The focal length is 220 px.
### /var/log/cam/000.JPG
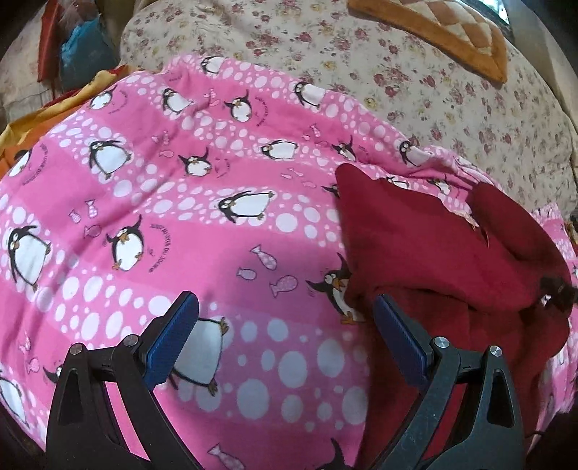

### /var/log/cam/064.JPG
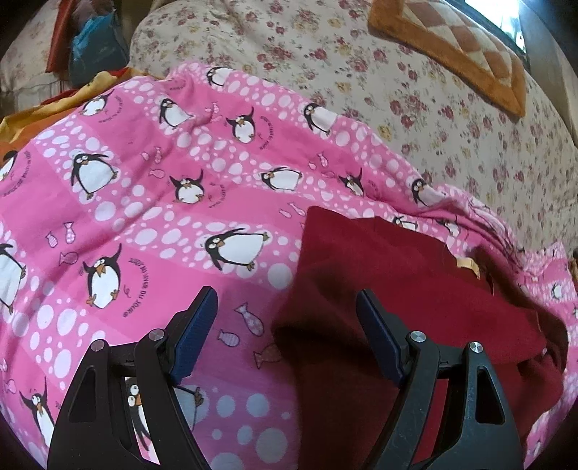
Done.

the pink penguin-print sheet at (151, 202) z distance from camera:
7.9 in
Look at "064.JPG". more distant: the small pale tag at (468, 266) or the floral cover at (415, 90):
The floral cover
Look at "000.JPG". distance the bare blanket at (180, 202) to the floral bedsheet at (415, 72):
17.5 in
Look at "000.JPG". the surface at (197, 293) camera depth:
5.4 in
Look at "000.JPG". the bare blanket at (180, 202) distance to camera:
8.2 in
